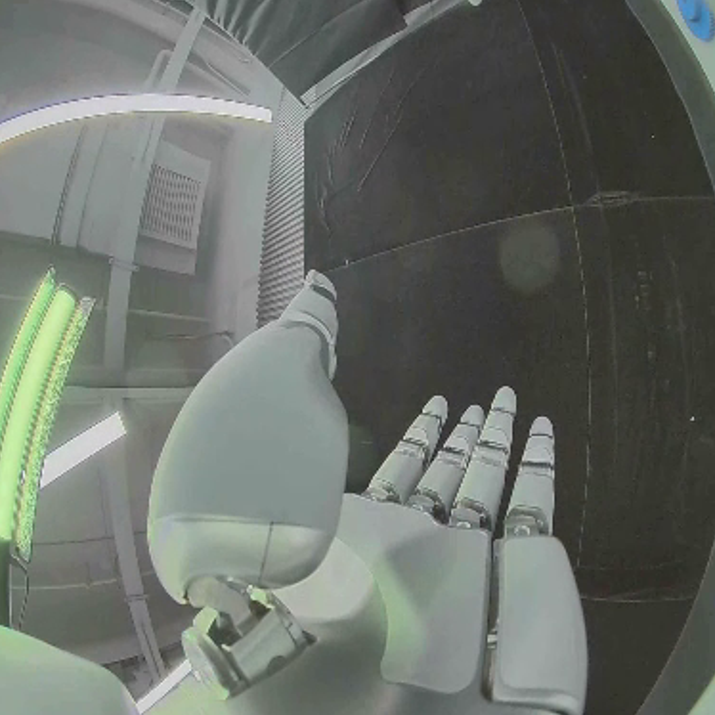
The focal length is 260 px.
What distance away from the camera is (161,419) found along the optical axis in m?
1.498

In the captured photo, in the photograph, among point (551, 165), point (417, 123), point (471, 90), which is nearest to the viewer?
point (551, 165)

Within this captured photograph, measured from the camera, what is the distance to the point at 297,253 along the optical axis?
126.5 centimetres

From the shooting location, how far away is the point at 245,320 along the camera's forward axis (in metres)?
1.657

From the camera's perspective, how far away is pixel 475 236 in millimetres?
629

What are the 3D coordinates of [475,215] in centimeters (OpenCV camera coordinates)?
(32.6, -31.4, 62.7)

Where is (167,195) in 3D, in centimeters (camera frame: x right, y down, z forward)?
(-141.0, -95.8, 145.5)

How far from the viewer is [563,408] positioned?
472 millimetres

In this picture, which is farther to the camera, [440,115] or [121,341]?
[121,341]

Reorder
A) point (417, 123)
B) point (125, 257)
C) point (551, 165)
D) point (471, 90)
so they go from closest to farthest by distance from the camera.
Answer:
point (551, 165)
point (471, 90)
point (417, 123)
point (125, 257)

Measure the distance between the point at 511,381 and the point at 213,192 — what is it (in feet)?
7.223

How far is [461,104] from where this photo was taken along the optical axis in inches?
24.33

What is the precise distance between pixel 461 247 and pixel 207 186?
1982mm

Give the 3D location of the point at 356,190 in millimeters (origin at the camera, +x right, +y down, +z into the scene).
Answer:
(-3, -533, 942)

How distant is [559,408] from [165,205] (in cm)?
233.4

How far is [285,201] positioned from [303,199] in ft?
0.710

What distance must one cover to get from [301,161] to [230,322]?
1030mm

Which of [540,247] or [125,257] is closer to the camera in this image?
[540,247]

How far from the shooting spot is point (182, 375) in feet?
5.440

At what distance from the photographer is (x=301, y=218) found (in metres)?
1.246

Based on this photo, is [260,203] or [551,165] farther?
[260,203]

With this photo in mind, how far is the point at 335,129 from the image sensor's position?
1.033 metres

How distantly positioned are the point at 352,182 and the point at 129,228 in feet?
5.244
